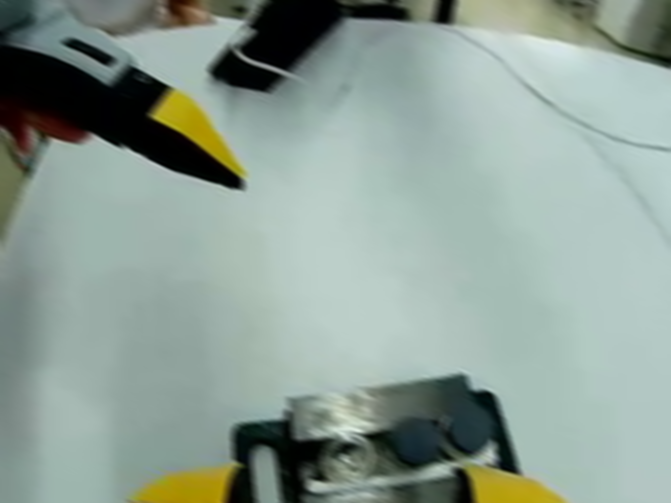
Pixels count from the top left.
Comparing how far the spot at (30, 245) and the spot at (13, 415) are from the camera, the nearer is the spot at (13, 415).
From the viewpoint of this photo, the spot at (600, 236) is 31.2cm away.
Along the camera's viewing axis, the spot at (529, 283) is 27.8cm out.
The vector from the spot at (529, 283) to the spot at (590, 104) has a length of 32.6cm.
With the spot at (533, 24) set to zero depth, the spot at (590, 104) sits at -227.7cm.
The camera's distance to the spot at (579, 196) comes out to 34.1cm.
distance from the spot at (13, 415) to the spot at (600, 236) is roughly 42.6cm
